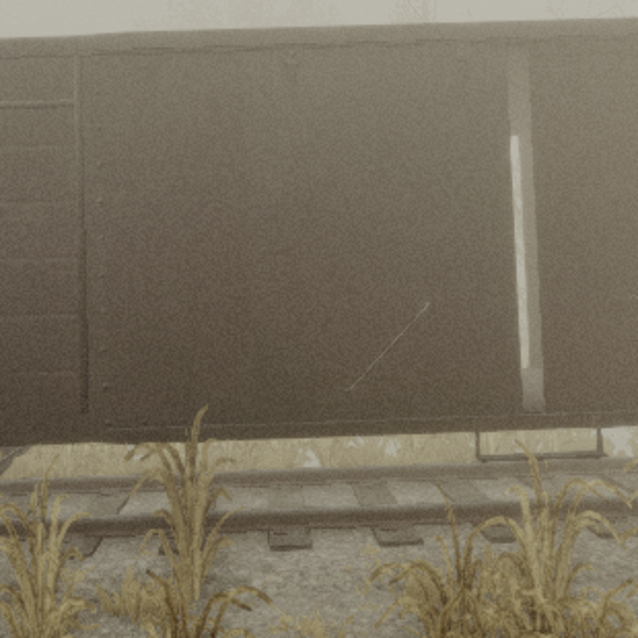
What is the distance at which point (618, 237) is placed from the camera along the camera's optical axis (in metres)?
6.16

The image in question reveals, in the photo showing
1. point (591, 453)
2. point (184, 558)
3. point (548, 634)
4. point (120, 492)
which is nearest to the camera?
point (548, 634)

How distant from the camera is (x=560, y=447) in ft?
32.3

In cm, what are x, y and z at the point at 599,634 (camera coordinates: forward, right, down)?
(387, 152, 171)

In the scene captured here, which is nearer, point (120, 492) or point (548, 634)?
point (548, 634)

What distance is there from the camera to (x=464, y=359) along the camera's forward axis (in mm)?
6078

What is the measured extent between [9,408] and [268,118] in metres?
3.50

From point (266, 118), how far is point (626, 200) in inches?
132

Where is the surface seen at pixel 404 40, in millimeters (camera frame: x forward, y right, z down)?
(5797, 752, -2512)

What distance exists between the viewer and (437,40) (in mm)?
5834

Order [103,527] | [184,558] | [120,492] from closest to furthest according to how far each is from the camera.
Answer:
[184,558] < [103,527] < [120,492]

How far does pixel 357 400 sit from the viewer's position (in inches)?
237

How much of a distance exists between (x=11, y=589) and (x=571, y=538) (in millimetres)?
4082

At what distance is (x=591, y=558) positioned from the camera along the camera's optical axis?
6.21 meters

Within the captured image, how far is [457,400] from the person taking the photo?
608 centimetres

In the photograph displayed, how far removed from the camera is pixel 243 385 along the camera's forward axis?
5.94m

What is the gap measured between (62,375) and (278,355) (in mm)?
1947

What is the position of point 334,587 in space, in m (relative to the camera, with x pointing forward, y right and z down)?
(5.83, 0.11, 2.27)

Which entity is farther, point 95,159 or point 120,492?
point 120,492

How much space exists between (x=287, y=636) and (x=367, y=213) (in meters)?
3.51

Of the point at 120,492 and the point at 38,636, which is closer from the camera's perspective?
the point at 38,636

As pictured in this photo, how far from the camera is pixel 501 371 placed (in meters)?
6.11

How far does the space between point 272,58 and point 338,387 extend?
10.00 ft
